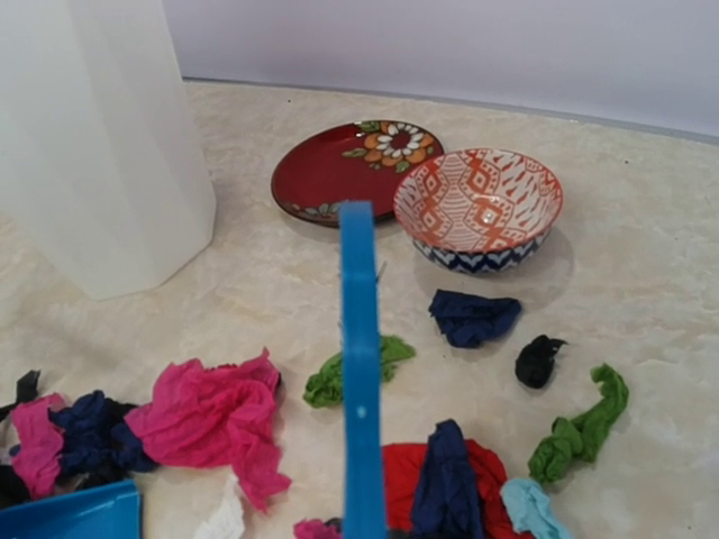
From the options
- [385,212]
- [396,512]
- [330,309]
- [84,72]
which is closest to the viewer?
[396,512]

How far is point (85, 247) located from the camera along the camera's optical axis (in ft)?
1.409

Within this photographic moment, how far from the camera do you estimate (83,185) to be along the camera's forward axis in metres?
0.387

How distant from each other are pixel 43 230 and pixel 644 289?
0.450 metres

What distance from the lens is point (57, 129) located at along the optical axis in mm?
351

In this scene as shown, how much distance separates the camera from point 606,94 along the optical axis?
21.14 inches

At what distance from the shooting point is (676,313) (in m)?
0.356

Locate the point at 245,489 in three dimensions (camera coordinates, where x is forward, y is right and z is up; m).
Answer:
(0.307, -0.061, -0.123)

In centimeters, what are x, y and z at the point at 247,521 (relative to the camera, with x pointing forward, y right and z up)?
(31.2, -6.1, -14.5)

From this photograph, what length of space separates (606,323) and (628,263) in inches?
2.44

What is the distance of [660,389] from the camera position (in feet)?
1.050

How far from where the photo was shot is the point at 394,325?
1.309 ft

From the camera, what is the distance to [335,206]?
49.9 cm

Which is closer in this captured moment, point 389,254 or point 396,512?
point 396,512

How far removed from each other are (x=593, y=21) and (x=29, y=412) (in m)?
0.576

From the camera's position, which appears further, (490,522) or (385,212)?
(385,212)

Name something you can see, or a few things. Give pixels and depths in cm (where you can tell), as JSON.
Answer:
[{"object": "blue brush", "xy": [357, 371]}, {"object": "orange bowl", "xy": [478, 208], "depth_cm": 44.5}]

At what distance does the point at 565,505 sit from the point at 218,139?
53.2 centimetres
